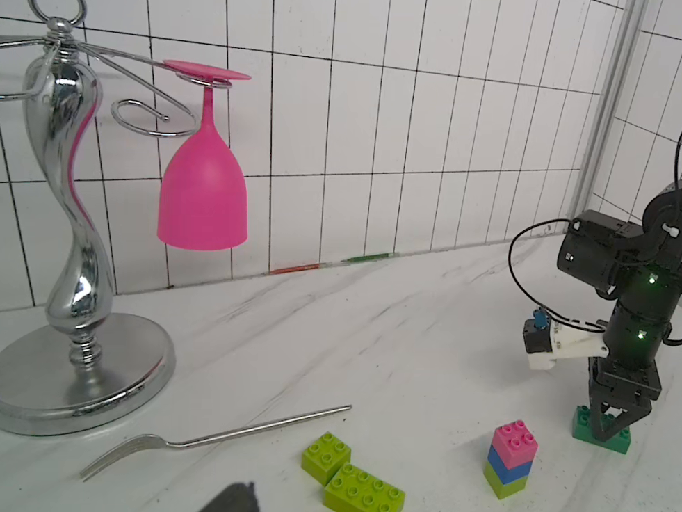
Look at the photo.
Prompt: Please report the distance between the lens and the surface at (x=531, y=417). [centimeters]
Response: 51.3

Prompt: Tell me the distance between the camera and the surface at (x=229, y=117). [centimeters]
Response: 67.3

Prompt: Are the camera and the surface at (x=496, y=409) less than 20 centimeters apart?
Response: No.

Prompt: The surface at (x=582, y=499) or the surface at (x=509, y=41), farther from camera?
Response: surface at (x=509, y=41)

Prompt: What is the distance between the surface at (x=582, y=499) and the surface at (x=509, y=41), measured point to point in centimeters?
Response: 65.6

Prompt: For this image, determine the depth of the surface at (x=510, y=5). [centimeters]
Response: 71.0

Prompt: How far do you reckon the surface at (x=229, y=117) is from the surface at (x=510, y=5) in centimeters?
Response: 46.3

